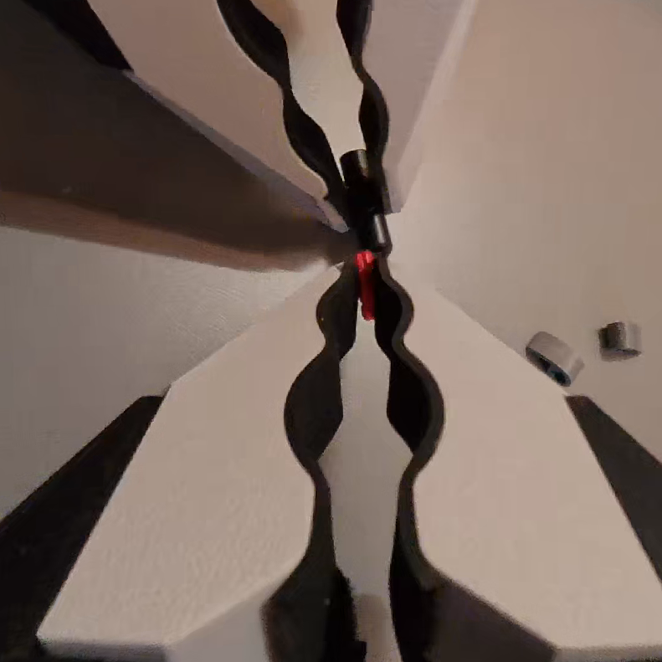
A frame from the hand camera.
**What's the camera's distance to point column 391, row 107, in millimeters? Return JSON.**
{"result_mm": 125}

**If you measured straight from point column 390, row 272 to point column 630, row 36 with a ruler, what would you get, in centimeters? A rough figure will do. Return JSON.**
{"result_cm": 16}

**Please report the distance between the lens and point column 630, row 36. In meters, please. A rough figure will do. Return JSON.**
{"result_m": 0.22}

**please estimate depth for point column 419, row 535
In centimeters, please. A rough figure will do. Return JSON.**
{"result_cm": 7}

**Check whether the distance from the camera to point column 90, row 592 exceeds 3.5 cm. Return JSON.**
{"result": true}

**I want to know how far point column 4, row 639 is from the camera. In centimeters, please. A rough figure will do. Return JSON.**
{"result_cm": 7}

